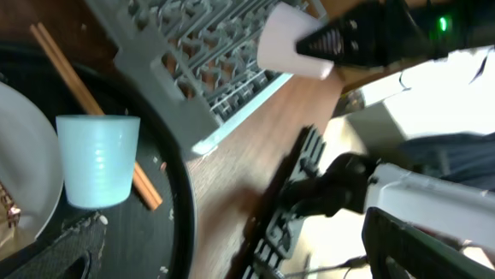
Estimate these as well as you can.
- What is the distance between the camera and the plate at (8,127)? Report lengths in cm.
= 26.7
- How big is the sideways gap from the hand to the plate at (8,127), and which way? Report lengths in cm.
= left by 22.1
